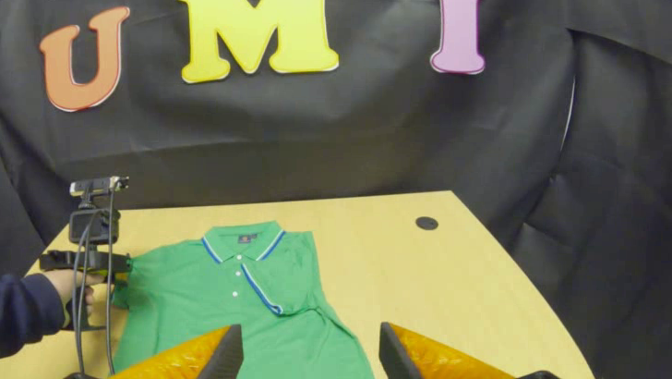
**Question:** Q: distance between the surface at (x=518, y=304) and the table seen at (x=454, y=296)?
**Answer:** 13.0 centimeters

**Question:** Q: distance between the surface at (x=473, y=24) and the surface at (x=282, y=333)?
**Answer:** 83.7 centimeters

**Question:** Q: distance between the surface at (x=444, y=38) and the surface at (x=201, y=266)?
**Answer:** 78.0 centimeters

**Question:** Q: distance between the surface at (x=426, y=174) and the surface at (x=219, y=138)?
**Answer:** 53.8 centimeters

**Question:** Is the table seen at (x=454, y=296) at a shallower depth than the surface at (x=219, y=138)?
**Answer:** yes

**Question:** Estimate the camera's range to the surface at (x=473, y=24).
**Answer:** 56.4 centimeters

